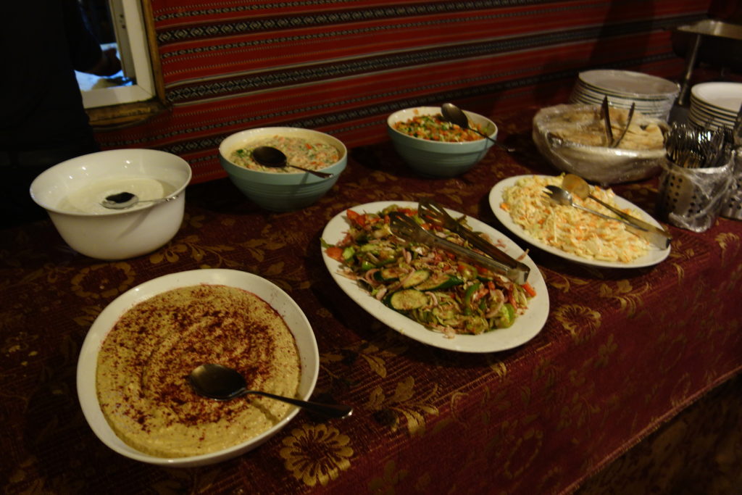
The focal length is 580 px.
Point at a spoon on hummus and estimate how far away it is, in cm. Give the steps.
Location: (238, 388)
Edge pixels: (189, 375), (349, 414)
Size in pixels = √((349 − 189)² + (414 − 375)²) = 165 px
True size ≈ 19.0 cm
Distance = focal length × true size / size in pixels = 580 × 19.0 / 165 = 66.8 cm
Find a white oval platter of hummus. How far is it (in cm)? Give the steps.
Location: (182, 343)
Edge pixels: (82, 401), (311, 330)
Size in pixels = √((311 − 82)² + (401 − 330)²) = 240 px
True size ≈ 28.8 cm
Distance = focal length × true size / size in pixels = 580 × 28.8 / 240 = 69.6 cm
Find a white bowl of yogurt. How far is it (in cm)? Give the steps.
Location: (109, 178)
Edge pixels: (39, 205), (185, 196)
Size in pixels = √((185 − 39)² + (205 − 196)²) = 146 px
True size ≈ 22.4 cm
Distance = focal length × true size / size in pixels = 580 × 22.4 / 146 = 89.0 cm
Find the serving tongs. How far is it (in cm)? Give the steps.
Location: (474, 257)
Edge pixels: (390, 220), (527, 278)
Size in pixels = √((527 − 390)² + (278 − 220)²) = 149 px
True size ≈ 22.8 cm
Distance = focal length × true size / size in pixels = 580 × 22.8 / 149 = 88.8 cm
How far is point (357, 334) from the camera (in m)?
0.835
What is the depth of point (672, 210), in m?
1.154
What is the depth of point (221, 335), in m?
0.739
